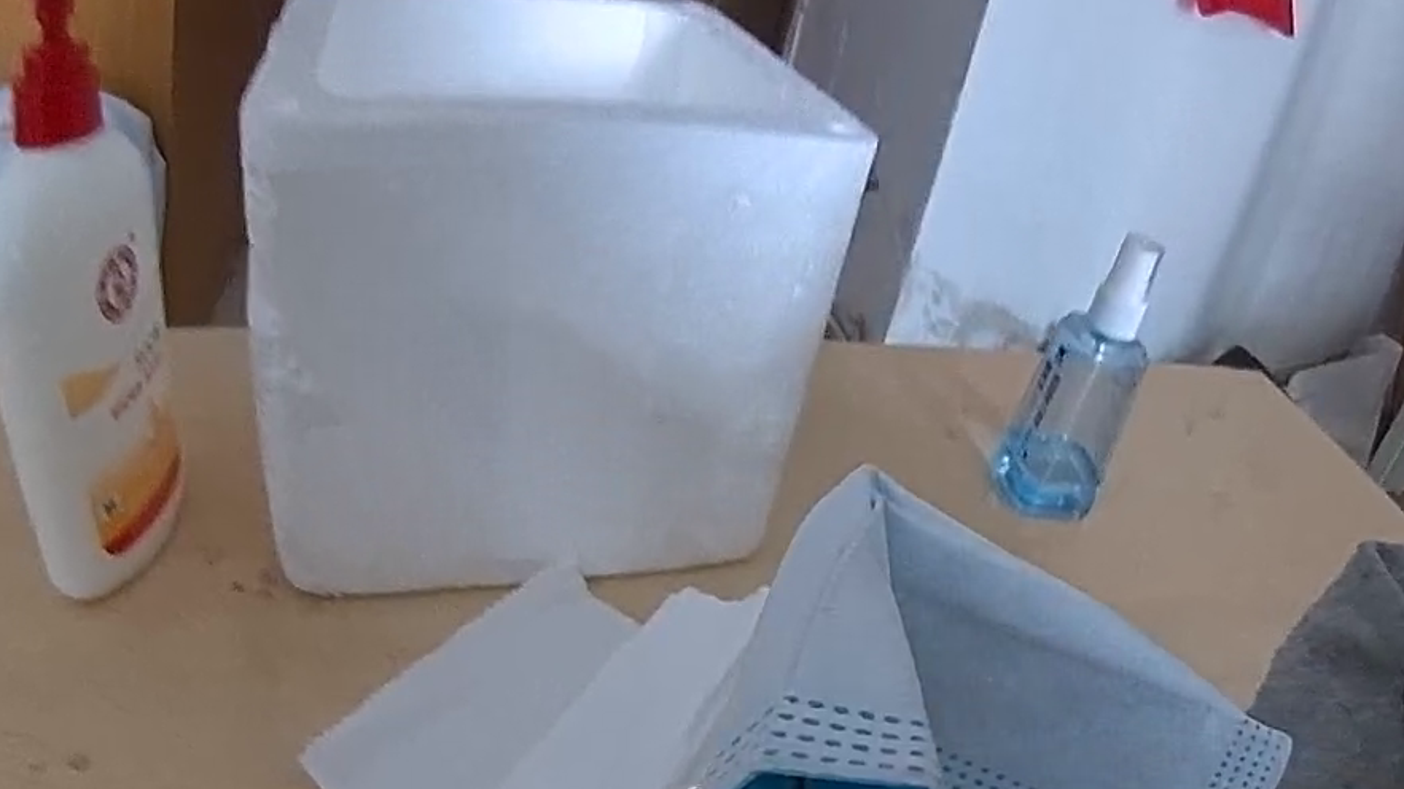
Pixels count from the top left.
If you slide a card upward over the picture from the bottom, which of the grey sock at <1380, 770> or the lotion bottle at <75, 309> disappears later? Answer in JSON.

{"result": "the lotion bottle"}

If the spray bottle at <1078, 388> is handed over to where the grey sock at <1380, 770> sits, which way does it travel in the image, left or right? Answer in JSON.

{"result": "right"}

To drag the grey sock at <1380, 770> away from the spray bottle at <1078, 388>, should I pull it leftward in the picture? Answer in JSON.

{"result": "no"}

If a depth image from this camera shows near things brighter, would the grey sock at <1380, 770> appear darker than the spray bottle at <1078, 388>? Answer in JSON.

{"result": "no"}

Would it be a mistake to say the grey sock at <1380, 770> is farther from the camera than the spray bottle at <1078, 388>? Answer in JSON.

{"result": "yes"}

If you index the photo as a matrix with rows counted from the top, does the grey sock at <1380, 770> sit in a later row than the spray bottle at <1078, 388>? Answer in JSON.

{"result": "yes"}

